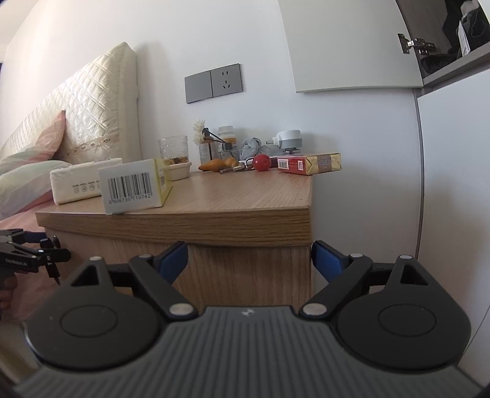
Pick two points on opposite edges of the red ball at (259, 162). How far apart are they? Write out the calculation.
True size ≈ 3.0 cm
Opposite edges: (252, 162), (271, 162)
Apparent size = 271 - 252 = 19 px
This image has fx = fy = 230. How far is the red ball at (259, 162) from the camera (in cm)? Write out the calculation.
Depth = focal length * true size / apparent size = 230 * 3.0 / 19 = 36.3 cm
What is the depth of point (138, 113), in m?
0.662
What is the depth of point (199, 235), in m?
0.149
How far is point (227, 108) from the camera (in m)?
0.588
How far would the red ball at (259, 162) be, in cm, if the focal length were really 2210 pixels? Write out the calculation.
Depth = focal length * true size / apparent size = 2210 * 3.0 / 19 = 348.9 cm
